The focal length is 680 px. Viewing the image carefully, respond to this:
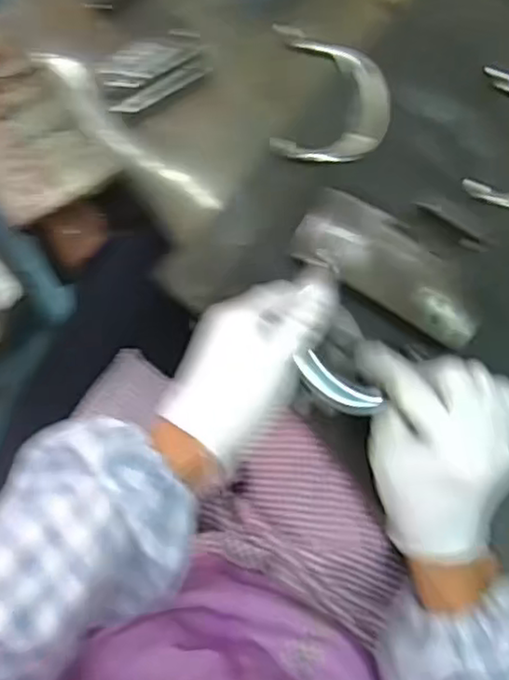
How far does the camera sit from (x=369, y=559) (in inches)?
19.78

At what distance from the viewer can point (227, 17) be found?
47.1 cm

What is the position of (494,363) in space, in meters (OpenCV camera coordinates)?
(0.170, 0.015, 0.502)

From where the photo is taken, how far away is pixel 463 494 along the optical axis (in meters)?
0.391

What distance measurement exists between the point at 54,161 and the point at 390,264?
57.1 centimetres

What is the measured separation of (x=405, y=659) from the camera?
416 mm

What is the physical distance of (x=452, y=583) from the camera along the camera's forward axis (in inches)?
16.51

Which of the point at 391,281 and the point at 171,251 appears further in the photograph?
the point at 171,251

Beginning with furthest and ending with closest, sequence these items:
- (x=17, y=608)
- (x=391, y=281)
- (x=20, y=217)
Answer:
(x=20, y=217) > (x=391, y=281) > (x=17, y=608)

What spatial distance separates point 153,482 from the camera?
355 mm

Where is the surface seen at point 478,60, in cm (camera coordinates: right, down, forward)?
(16.4, -20.6, 49.7)

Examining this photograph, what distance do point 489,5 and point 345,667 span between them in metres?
0.470

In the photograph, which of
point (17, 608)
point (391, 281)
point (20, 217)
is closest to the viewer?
point (17, 608)

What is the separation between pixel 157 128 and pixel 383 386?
24.7cm

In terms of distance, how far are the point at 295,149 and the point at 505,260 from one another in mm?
168

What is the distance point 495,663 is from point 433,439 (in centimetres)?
12.6

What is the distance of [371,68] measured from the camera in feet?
1.566

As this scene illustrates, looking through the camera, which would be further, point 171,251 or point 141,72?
point 171,251

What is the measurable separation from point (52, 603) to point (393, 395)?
21.2cm

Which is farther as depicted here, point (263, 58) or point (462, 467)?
point (263, 58)

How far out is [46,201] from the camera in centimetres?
85.6

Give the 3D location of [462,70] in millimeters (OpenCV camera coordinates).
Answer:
(153, -198, 497)

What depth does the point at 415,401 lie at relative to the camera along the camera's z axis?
393mm
